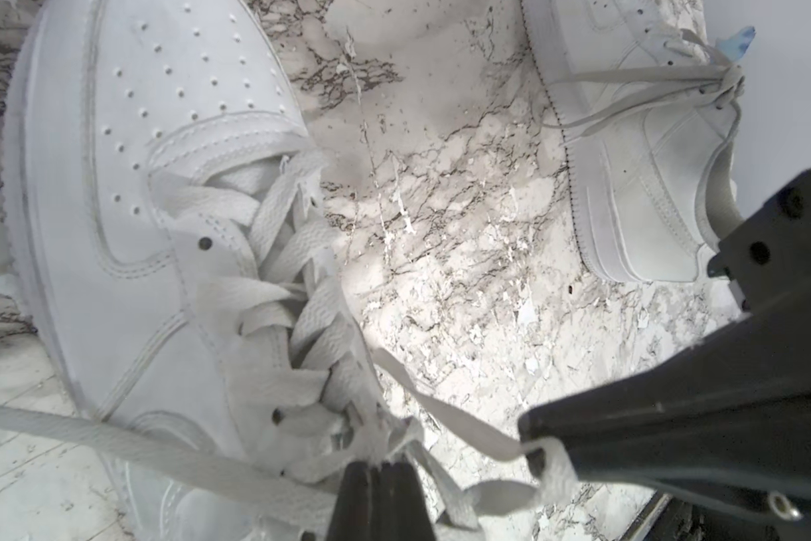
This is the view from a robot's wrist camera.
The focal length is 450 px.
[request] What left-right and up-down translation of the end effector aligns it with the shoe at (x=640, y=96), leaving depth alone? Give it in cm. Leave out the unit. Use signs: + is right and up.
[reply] (18.3, 2.6)
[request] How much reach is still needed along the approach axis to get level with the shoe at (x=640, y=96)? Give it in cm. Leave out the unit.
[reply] 25.0
